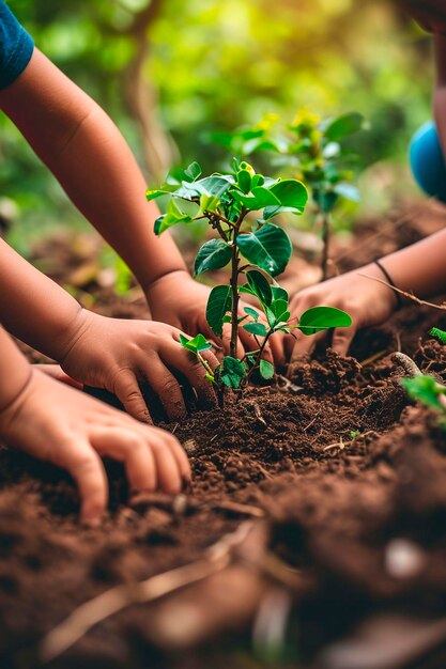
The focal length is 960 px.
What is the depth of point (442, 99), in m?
0.919
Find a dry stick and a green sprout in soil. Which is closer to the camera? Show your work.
Dry stick: pixel (138, 594), depth: about 51.6 cm
Green sprout in soil: pixel (245, 257), depth: about 63.5 cm
Compare the depths: 51.6 < 63.5
Answer: dry stick
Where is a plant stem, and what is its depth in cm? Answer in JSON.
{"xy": [235, 285], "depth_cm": 68.2}
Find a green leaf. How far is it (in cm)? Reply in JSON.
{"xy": [204, 187], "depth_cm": 63.9}
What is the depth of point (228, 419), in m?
0.706
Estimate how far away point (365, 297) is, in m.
0.820
